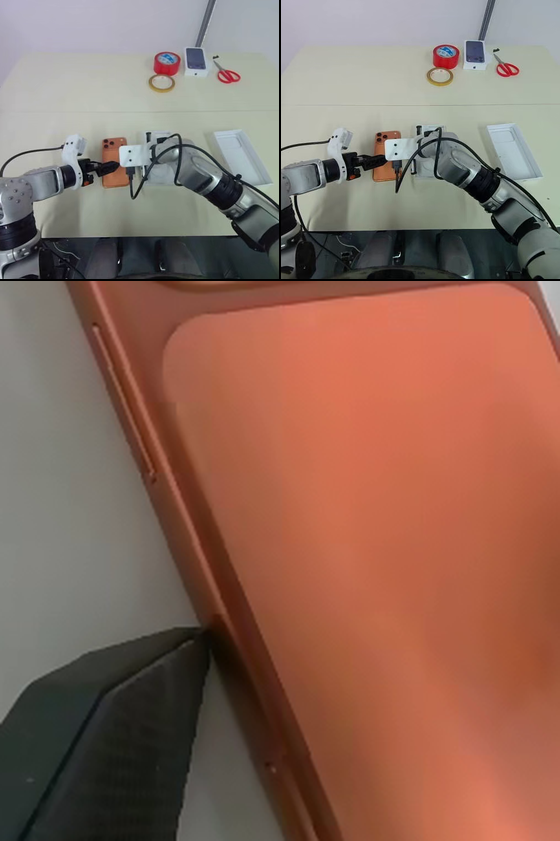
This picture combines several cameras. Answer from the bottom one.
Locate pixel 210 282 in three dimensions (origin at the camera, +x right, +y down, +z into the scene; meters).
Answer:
(-0.008, -0.033, 0.106)

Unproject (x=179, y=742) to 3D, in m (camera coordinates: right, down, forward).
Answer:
(-0.010, 0.019, 0.091)

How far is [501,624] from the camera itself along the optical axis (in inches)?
4.40

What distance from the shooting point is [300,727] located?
0.312 feet

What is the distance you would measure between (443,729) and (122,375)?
0.181 ft

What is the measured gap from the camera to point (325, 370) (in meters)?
0.109

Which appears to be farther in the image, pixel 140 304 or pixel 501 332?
pixel 501 332

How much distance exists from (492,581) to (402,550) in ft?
0.049

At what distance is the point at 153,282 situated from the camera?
103mm

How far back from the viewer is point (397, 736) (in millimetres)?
100

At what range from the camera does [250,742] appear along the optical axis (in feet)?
0.331

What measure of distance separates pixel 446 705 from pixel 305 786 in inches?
0.84

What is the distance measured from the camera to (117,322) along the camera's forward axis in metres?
0.100

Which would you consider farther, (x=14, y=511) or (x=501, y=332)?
(x=501, y=332)

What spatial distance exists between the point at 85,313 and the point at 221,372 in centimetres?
1.6

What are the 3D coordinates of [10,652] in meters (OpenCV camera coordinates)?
(-0.028, 0.010, 0.097)

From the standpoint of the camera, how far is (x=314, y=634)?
98 mm

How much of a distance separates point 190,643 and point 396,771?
2.8cm

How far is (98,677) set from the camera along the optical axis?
8.0cm

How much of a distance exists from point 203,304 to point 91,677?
4.8 cm
